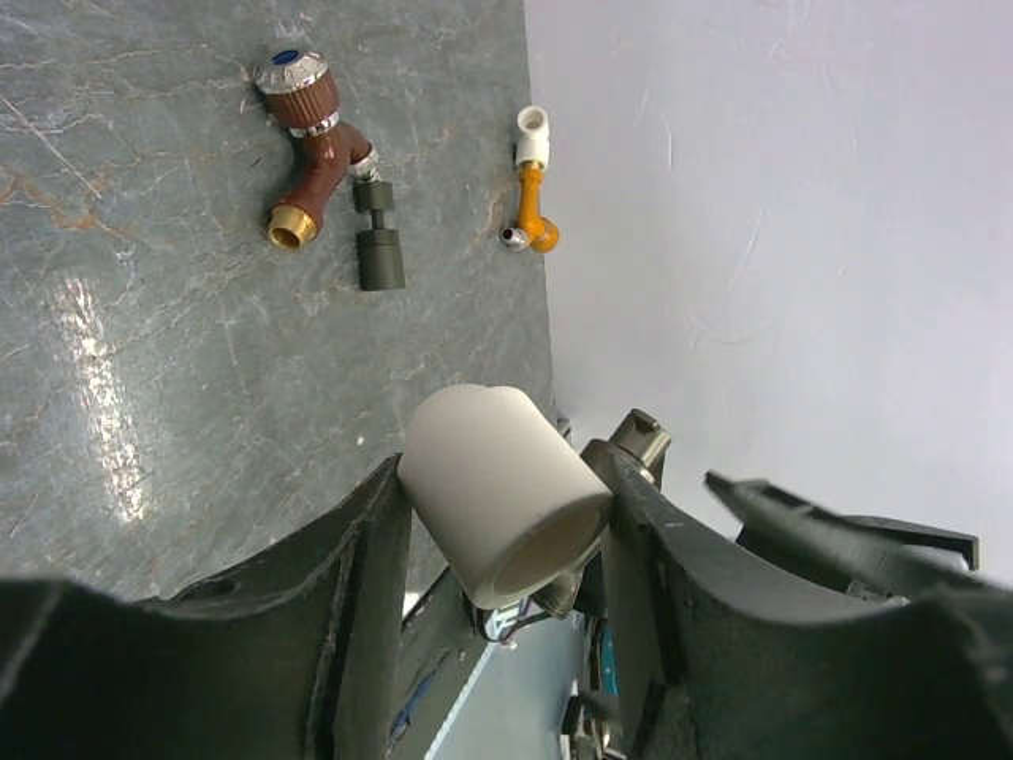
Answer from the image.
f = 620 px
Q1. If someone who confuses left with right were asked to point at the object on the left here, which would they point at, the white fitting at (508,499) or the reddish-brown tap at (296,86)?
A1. The white fitting.

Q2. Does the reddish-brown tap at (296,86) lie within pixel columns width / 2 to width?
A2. No.

